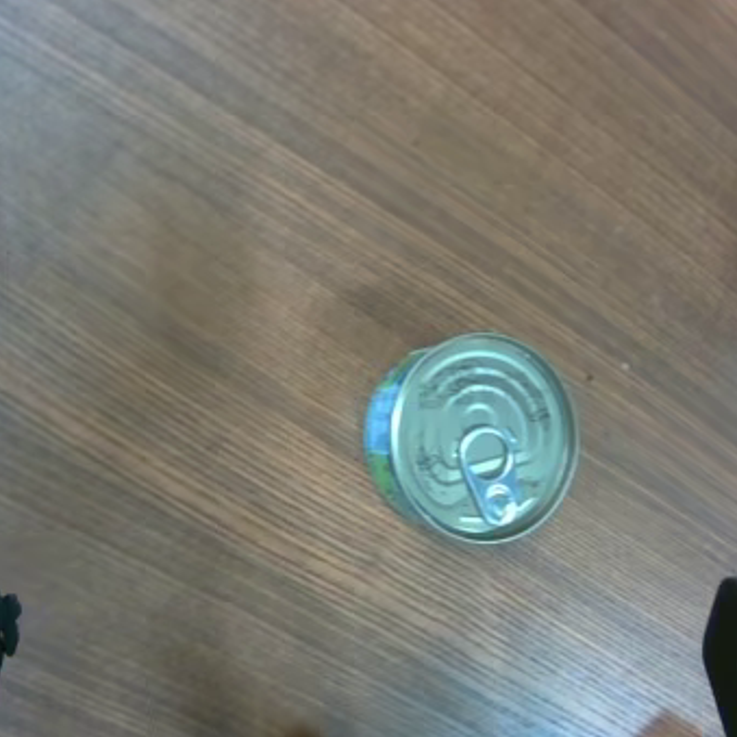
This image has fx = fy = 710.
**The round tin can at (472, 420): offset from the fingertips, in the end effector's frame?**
43 mm to the right, then 57 mm down, then 151 mm forward.

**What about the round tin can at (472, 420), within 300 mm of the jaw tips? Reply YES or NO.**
YES.

